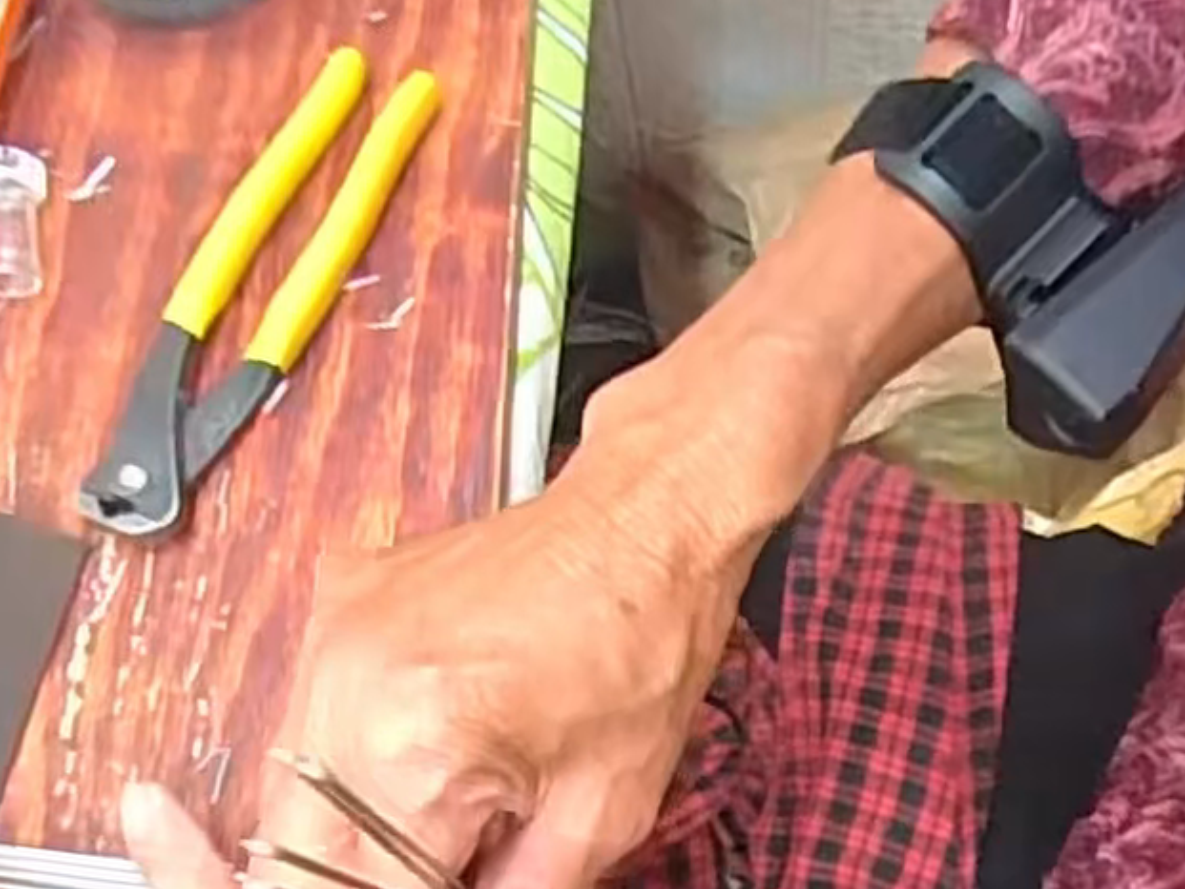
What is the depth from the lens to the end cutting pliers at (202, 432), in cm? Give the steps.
Edges: (409, 71), (125, 540)
Real size across the line of sight ≈ 16.1 cm
Size in the image = √((409 - 125)² + (540 - 71)²) = 548 px
Focal length ≈ 1350 px
Depth = focal length × real size / size in the image = 1350 × 16.1 / 548 = 39.7 cm
